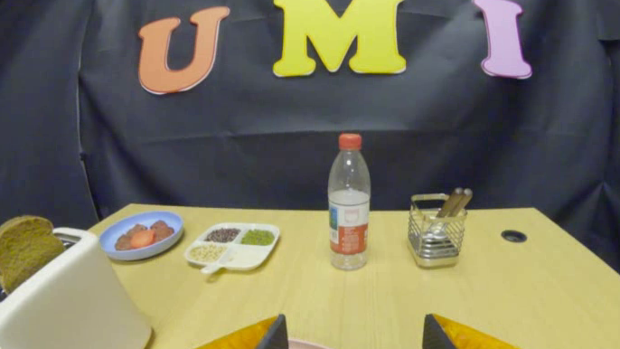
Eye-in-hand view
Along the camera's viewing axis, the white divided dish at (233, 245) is fifty-two centimetres out.
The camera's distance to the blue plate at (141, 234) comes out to fifty-four centimetres.
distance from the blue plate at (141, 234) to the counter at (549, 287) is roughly seventy-seven centimetres
